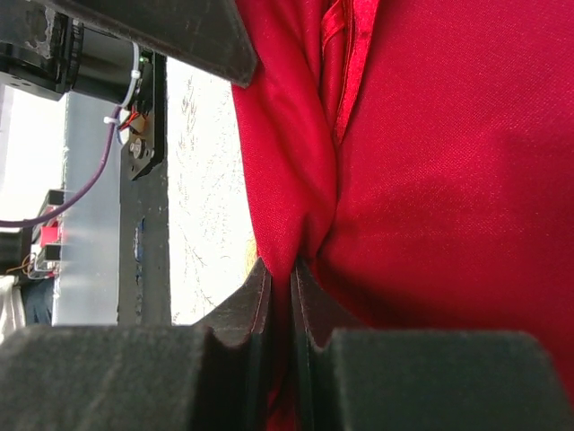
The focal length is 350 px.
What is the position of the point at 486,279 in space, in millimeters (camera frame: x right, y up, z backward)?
(53, -16, -94)

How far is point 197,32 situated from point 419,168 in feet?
0.283

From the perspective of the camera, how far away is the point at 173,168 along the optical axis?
10.64 inches

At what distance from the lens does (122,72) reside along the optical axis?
1.029 feet

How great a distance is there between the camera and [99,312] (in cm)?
41.0

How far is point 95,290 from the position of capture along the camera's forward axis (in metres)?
0.430

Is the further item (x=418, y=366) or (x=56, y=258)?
(x=56, y=258)

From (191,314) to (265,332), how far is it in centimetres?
17.4

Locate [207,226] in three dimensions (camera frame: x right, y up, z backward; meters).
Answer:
(-0.050, -0.005, -0.224)

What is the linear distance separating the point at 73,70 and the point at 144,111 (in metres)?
0.062

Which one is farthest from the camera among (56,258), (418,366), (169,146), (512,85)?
(56,258)

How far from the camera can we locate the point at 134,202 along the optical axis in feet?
1.118

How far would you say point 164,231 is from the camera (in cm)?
27.8

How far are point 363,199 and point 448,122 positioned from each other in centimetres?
3.7

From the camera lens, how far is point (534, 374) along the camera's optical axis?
31 mm

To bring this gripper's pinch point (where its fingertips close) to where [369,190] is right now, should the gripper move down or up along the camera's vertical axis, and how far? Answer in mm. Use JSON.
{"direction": "up", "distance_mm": 29}

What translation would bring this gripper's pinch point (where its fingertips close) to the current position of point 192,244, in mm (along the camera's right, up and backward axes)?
(-63, 2, -89)

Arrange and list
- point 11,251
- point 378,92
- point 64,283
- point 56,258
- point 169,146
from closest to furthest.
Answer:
point 378,92 < point 169,146 < point 64,283 < point 56,258 < point 11,251

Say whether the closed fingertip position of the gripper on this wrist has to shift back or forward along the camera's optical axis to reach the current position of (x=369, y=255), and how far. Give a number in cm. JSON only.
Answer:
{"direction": "back", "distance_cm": 2.7}

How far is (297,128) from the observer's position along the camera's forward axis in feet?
0.420

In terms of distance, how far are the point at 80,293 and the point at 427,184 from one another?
526 mm

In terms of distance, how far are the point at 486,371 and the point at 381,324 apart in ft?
0.300

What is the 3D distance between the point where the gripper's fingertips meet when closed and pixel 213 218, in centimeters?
8.4

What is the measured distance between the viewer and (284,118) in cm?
13.0

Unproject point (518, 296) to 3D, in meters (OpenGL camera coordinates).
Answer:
(0.058, -0.019, -0.088)

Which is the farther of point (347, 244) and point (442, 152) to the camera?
point (347, 244)
